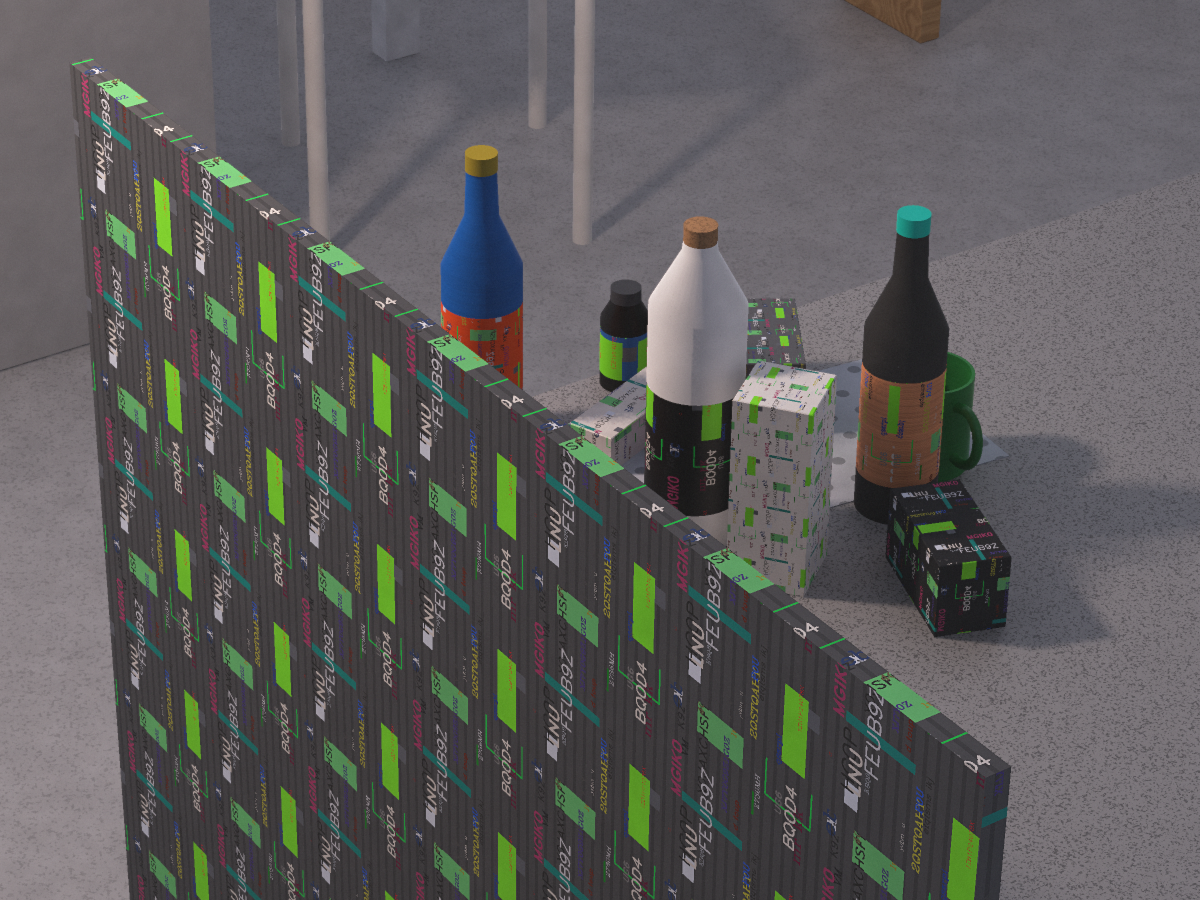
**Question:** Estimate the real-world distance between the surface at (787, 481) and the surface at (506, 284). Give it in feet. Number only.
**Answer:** 1.1

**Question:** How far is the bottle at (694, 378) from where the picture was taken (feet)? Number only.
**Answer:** 10.1

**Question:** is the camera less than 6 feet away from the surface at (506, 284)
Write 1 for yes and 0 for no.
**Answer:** 0

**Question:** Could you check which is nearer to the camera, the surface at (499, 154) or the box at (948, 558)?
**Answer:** box at (948, 558)

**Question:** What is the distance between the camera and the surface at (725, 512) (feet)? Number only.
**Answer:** 10.4

